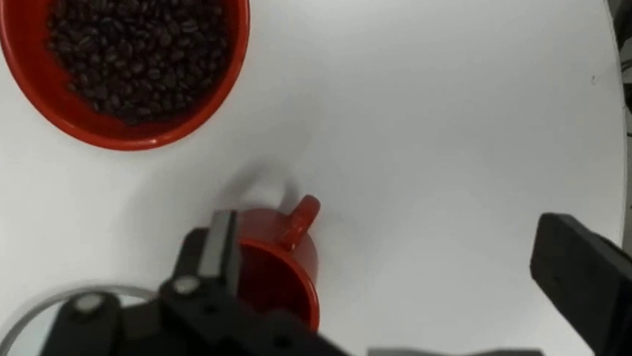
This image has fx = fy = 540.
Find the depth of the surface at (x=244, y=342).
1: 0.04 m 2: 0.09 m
2
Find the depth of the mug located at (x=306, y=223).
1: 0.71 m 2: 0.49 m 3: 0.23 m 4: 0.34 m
4
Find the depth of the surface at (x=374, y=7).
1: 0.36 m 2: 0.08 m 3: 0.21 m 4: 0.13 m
1
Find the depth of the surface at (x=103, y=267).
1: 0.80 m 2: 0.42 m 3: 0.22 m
2
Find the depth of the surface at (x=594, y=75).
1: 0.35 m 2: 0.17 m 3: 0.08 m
1
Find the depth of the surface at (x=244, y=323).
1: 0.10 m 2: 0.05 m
1
